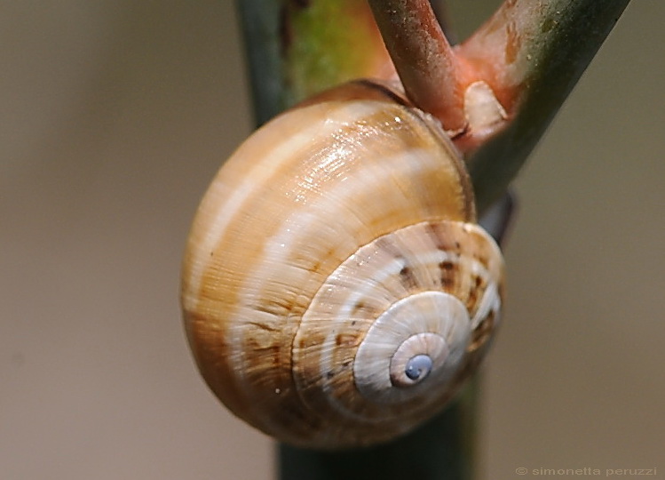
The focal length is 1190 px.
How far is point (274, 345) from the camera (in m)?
0.051
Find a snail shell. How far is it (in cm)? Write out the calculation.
Position in the image: (341, 273)
Endpoints: (309, 446), (373, 84)
Apparent size = √((373 − 309)² + (446 − 84)²) = 368 px
Real size ≈ 1.6 cm
Depth = focal length × real size / apparent size = 1190 × 1.6 / 368 = 5.2 cm
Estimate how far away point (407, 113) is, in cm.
5.3
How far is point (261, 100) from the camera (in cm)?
5.8
